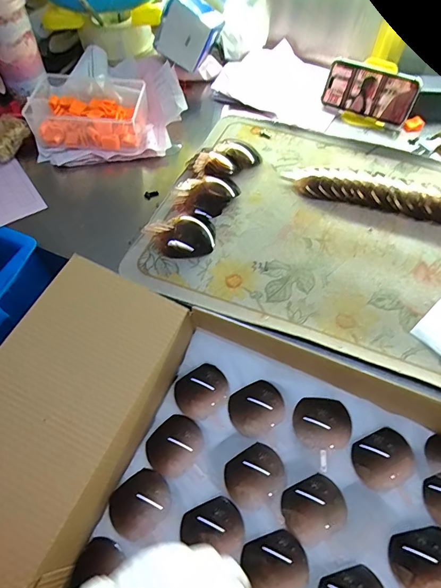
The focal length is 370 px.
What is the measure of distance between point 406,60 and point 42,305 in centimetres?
83.5

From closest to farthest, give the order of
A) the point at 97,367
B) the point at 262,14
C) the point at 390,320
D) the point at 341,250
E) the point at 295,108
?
the point at 97,367, the point at 390,320, the point at 341,250, the point at 295,108, the point at 262,14

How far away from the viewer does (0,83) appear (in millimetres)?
714

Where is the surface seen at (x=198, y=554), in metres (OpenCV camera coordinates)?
(-0.018, 0.222, 0.312)

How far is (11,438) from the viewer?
359 millimetres

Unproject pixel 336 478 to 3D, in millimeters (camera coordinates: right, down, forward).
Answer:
(129, 206, 409)

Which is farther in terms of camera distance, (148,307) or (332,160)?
(332,160)

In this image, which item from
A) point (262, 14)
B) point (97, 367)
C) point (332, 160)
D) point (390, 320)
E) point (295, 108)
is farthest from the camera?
point (262, 14)

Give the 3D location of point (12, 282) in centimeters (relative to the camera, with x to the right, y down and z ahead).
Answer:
(-27.0, -1.6, 47.4)

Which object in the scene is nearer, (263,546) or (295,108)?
(263,546)

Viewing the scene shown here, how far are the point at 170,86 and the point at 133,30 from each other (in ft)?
0.60

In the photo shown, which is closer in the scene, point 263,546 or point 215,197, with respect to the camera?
point 263,546

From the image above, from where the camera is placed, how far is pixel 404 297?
17.90 inches

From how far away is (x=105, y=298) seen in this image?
415 mm

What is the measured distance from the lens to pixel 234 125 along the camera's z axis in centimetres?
65.5

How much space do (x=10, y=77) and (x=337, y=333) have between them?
0.71m

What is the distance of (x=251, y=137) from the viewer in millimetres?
646

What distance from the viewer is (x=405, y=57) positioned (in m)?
0.75

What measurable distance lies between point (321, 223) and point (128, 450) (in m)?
0.39

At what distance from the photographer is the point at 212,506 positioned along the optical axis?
423 millimetres

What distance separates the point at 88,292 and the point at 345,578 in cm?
41.1

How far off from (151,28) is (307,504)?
90.6cm

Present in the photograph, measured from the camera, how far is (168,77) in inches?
27.31
